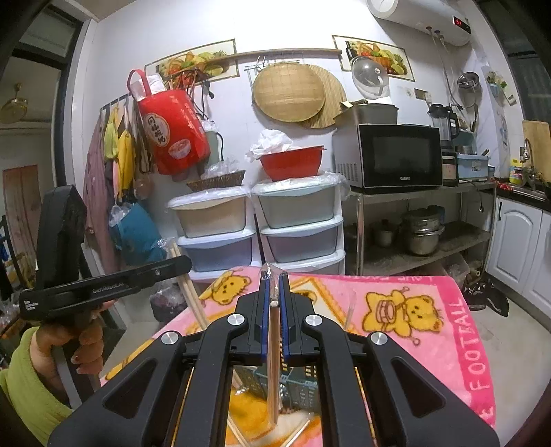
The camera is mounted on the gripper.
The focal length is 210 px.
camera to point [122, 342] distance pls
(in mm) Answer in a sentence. Relative to the camera, point [122, 342] sits at a depth of 1077 millimetres.
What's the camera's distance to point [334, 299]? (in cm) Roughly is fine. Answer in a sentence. In camera coordinates, point [334, 299] has a depth of 54 centimetres.
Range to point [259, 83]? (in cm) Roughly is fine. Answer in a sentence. Measured from the camera, point [259, 83] is 93 centimetres away.
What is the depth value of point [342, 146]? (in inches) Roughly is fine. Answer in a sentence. The estimated depth of point [342, 146] from the camera is 36 inches.
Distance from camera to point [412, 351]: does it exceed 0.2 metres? yes
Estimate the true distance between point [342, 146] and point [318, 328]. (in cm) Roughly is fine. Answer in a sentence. Going straight from point [342, 146] to point [318, 328] covers 99 centimetres.
